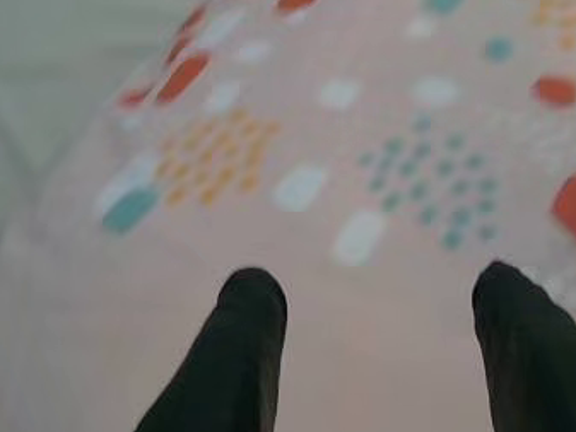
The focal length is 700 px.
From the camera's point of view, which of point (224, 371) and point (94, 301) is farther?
point (94, 301)

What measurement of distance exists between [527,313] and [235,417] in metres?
0.04

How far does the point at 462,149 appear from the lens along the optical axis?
28.8 cm

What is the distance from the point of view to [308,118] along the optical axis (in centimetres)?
31.1

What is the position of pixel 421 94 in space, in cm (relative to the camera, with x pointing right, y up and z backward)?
(5.9, 5.3, -30.5)

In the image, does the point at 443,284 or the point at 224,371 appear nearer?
the point at 224,371

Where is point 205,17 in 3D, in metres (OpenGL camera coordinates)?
(-0.046, 0.112, -0.402)

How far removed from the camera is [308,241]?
27.5 cm

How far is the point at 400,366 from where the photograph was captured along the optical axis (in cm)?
24.9

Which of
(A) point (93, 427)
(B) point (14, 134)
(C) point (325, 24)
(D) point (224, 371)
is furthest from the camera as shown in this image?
(B) point (14, 134)

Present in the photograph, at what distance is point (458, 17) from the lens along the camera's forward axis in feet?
1.07

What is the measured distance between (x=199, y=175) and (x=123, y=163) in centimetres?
4.3

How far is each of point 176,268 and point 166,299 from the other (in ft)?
0.04

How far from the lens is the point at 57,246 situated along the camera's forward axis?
308mm

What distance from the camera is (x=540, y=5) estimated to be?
1.064 ft

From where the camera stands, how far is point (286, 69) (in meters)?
0.33

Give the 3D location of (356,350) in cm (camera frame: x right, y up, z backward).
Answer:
(2.5, -4.8, -25.2)

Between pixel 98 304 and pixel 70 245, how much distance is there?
0.120 feet

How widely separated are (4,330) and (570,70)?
0.26 m

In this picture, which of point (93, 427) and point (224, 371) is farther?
point (93, 427)

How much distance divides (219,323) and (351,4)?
0.28 m

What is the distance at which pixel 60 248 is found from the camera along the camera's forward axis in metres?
0.31

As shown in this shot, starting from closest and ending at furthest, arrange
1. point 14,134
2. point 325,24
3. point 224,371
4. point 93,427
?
point 224,371, point 93,427, point 325,24, point 14,134
